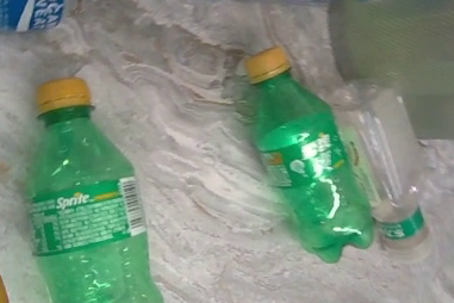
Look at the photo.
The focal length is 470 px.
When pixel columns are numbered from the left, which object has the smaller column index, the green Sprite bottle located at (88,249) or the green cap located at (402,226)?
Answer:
the green Sprite bottle
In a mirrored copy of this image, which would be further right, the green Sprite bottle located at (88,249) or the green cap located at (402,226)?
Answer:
the green Sprite bottle
